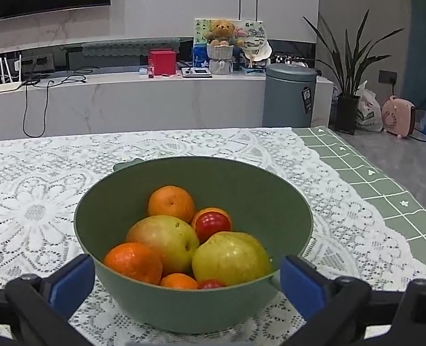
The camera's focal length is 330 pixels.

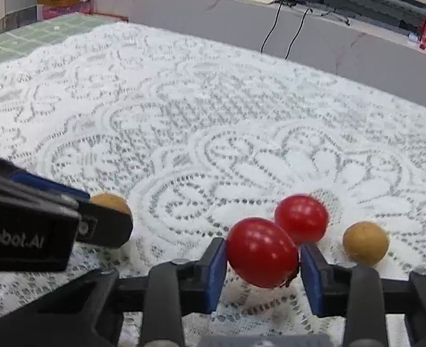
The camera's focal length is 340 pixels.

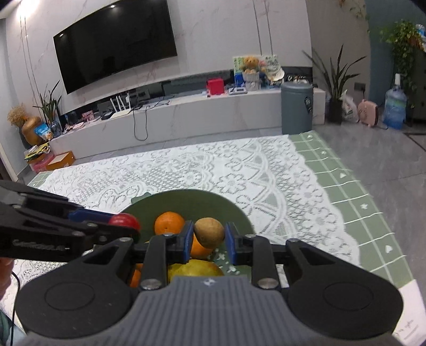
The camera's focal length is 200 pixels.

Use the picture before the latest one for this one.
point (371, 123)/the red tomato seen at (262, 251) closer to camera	The red tomato seen at (262, 251)
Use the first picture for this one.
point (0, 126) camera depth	1.5 meters
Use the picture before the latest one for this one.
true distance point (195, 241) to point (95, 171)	0.1 meters
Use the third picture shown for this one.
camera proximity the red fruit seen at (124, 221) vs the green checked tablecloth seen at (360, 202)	The red fruit
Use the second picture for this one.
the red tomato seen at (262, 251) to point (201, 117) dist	0.2 meters
